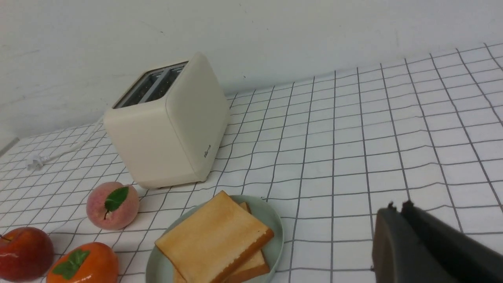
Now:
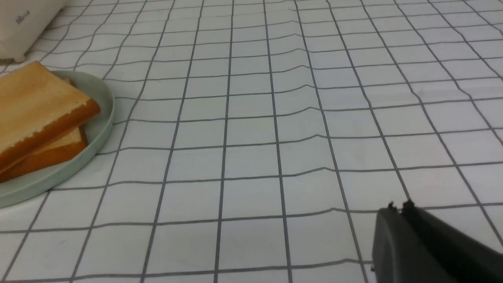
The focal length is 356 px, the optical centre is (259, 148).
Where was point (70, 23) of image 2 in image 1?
[232, 141]
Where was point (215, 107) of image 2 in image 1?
[361, 228]
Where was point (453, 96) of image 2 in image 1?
out of view
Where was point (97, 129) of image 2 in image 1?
[272, 249]
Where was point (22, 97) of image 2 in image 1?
[220, 226]
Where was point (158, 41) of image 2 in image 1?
[302, 158]
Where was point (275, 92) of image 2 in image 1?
hidden
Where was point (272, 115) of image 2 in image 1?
hidden
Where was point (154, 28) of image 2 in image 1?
[298, 144]
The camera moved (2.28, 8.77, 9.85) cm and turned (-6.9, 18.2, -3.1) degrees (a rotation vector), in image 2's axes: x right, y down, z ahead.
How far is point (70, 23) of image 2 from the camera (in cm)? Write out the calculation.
Match in image 1: (232, 141)
Lens distortion: small
Corrected for the turn = (232, 141) rotated by (6.9, -18.2, 3.1) degrees = (112, 90)
Shift in y = 90 − 23 = 67 px
Pixels from centre = 90 − 148 = -58 px
Depth = (focal length × move down − pixels from centre × move ahead) / shift = (356 × 8.77 − (-58) × 9.85) / 67 = (3122.12 − (-571.3)) / 67 = 3693.42 / 67 = 55.1 cm
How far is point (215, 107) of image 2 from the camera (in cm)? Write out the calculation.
Match in image 1: (361, 228)
Lens distortion: small
Corrected for the turn = (361, 228) rotated by (6.9, -18.2, 3.1) degrees = (241, 184)
Shift in y = 184 − 107 = 77 px
Pixels from centre = 184 − 148 = 36 px
Depth = (focal length × move down − pixels from centre × move ahead) / shift = (356 × 8.77 − 36 × 9.85) / 77 = (3122.12 − 354.6) / 77 = 2767.52 / 77 = 35.9 cm
